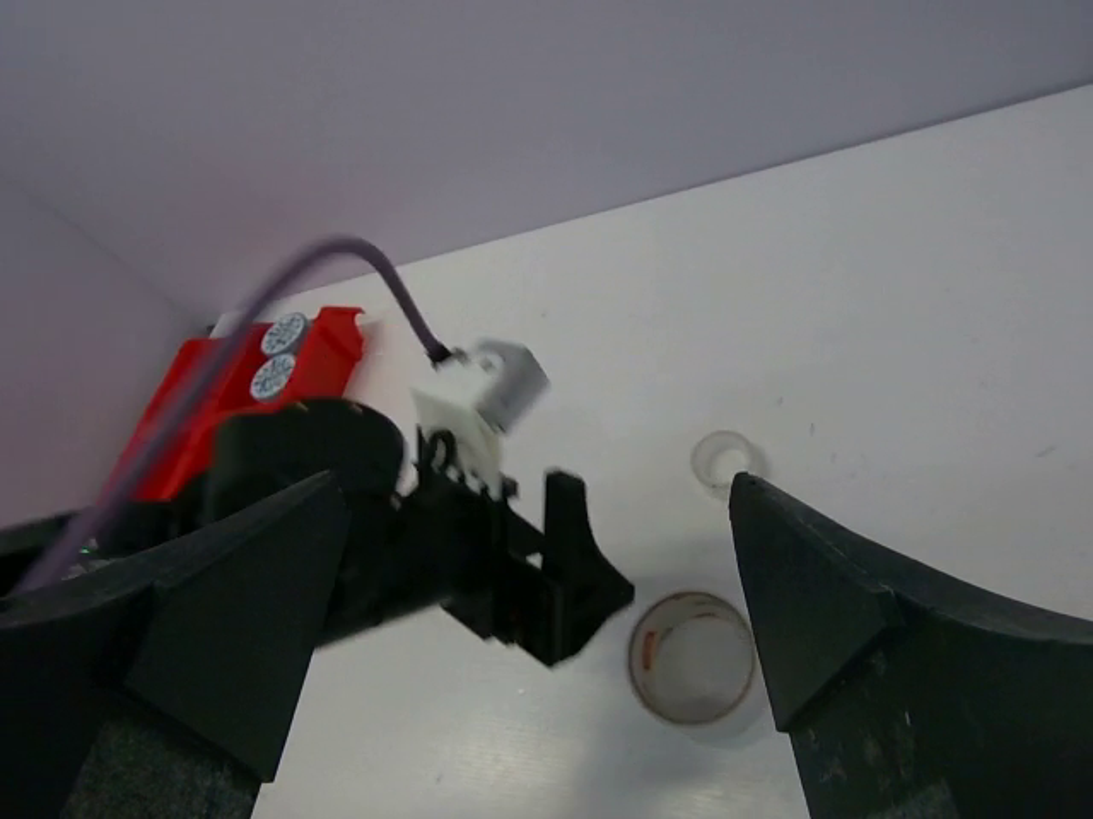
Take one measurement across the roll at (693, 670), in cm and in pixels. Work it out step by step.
Real size ≈ 8.4 cm
Edge pixels: (676, 594), (706, 724)
Size in the image = √((706 − 676)² + (724 − 594)²) = 133 px
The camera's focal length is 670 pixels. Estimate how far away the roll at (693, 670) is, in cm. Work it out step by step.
Distance from the camera = focal length × real size ÷ size in the image = 670 × 8.4 ÷ 133 = 42.3 cm
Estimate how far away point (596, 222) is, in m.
0.765
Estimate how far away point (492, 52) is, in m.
0.639
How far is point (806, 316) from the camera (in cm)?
57.4
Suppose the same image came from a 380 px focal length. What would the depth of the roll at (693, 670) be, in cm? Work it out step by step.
Distance from the camera = focal length × real size ÷ size in the image = 380 × 8.4 ÷ 133 = 24.0 cm
